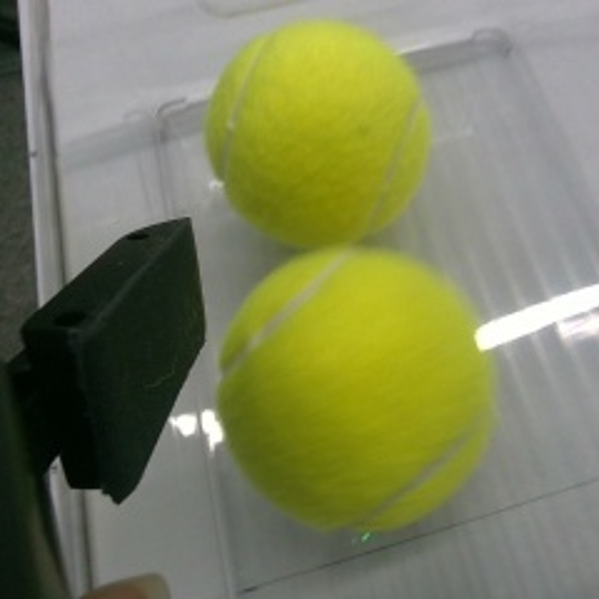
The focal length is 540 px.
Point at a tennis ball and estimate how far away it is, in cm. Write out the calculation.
Position in the image: (355, 390)
Endpoints: (355, 250), (355, 527)
Apparent size = 527 - 250 = 277 px
Real size: about 6.5 cm
Distance = focal length * real size / apparent size = 540 * 6.5 / 277 = 12.7 cm
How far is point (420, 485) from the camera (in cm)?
12.4
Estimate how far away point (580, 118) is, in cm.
21.0
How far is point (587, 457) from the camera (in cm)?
16.3
